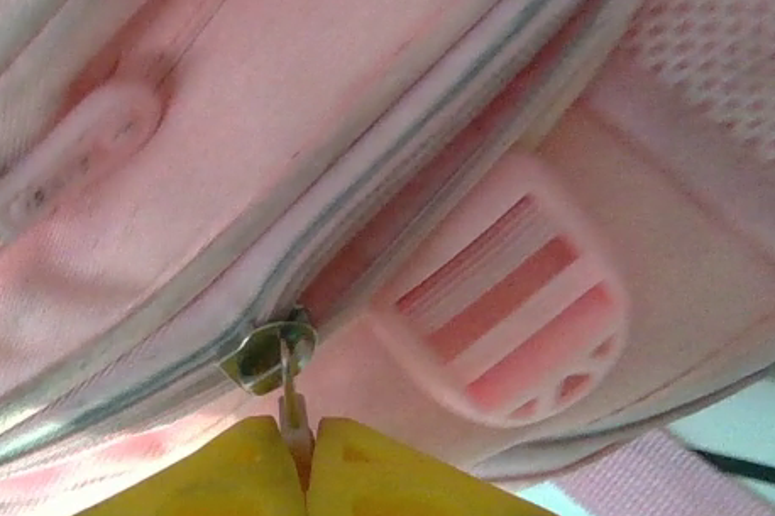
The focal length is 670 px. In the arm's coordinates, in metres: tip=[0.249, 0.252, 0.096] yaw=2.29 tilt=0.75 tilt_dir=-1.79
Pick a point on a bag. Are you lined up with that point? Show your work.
Bag: at (428, 88)
Going straight down, the gripper lands at: (388, 421)
Error right in the picture ≈ 0.017 m
Error up in the picture ≈ 0.053 m
Picture right, in the arm's axes = (cos(yaw), sin(yaw)) = (cos(2.29), sin(2.29)) = (-0.659, 0.752)
Picture up, in the arm's axes = (-sin(yaw), cos(yaw)) = (-0.752, -0.659)
Move = error right × picture right + error up × picture up = 0.017 × (-0.659, 0.752) + 0.053 × (-0.752, -0.659) = (-0.051, -0.022) m
Goal = tip + move = (0.249, 0.252) + (-0.051, -0.022) = (0.198, 0.230) m
Length of the move = √((-0.051)² + (-0.022)²) = 0.056 m
Lined up (within 0.02 m)? 0.056 ≥ 0.02, so no
